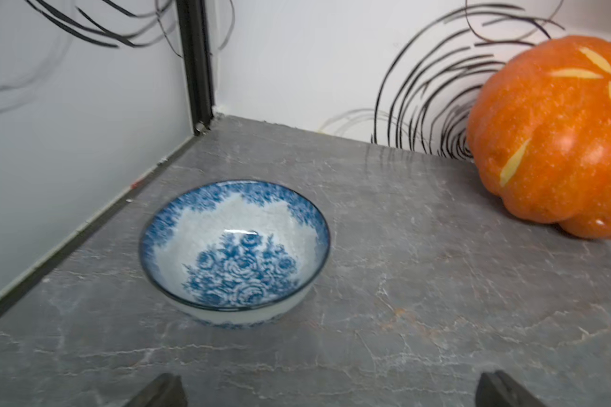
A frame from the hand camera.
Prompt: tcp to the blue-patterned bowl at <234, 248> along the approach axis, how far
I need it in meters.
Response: 0.148

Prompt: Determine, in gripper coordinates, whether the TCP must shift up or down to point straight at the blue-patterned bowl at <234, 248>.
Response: down

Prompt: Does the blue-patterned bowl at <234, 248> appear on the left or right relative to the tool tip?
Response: left

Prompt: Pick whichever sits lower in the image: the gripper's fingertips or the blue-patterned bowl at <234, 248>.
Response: the gripper's fingertips

